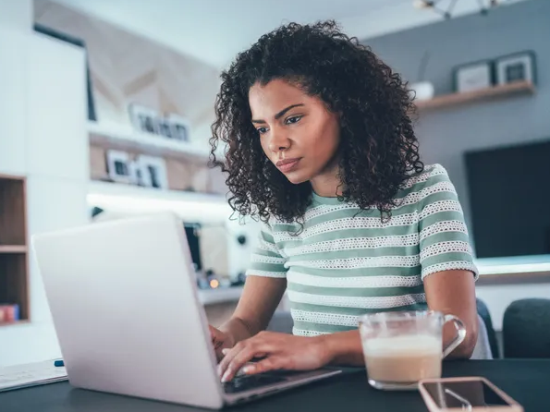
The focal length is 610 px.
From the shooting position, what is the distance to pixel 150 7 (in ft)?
13.5

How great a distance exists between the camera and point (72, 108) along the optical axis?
3294 millimetres

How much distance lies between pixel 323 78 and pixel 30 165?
7.19 feet

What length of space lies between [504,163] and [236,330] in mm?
3333

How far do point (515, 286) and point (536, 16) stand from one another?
179cm

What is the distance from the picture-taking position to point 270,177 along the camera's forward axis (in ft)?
4.73

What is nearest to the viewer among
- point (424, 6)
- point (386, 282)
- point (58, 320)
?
point (58, 320)

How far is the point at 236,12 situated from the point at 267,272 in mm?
3245

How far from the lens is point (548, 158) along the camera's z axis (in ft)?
13.1

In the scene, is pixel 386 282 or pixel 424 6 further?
pixel 424 6

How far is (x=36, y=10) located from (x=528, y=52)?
124 inches

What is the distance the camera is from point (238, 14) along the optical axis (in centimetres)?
433

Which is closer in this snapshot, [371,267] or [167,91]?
[371,267]

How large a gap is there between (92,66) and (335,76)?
314 centimetres

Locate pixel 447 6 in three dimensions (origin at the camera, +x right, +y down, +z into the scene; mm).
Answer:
(1228, -1416, 4380)

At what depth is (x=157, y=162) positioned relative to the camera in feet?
14.3

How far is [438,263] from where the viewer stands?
1073 millimetres

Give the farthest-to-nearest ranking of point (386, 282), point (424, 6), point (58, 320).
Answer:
1. point (424, 6)
2. point (386, 282)
3. point (58, 320)

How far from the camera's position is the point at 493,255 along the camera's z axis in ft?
13.5

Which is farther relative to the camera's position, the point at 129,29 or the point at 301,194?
the point at 129,29

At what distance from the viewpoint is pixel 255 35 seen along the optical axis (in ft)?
15.7

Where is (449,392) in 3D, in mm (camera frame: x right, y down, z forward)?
(188, 201, 665)

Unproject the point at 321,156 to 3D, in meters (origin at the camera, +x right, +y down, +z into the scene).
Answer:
(0.09, -0.10, 1.26)
